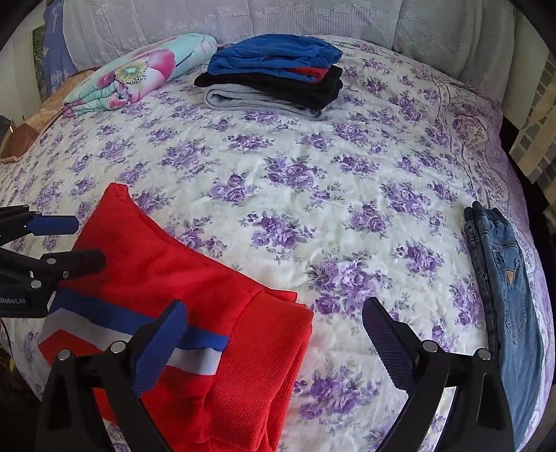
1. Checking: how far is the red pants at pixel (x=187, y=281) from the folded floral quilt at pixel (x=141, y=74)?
Approximately 55.6 cm.
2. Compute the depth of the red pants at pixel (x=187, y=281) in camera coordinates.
Approximately 12.6 cm.
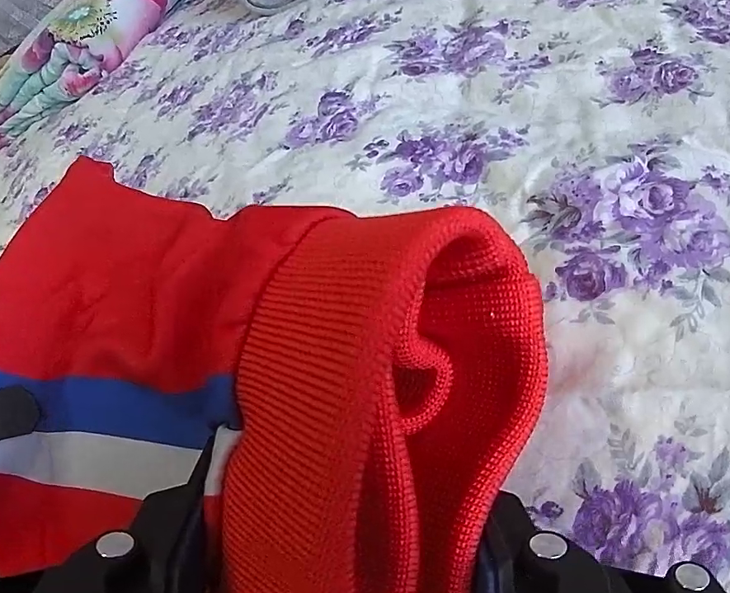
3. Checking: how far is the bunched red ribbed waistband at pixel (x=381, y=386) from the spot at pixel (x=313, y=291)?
Approximately 2.2 cm.
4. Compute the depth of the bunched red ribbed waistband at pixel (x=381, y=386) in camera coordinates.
Approximately 7.5 cm.
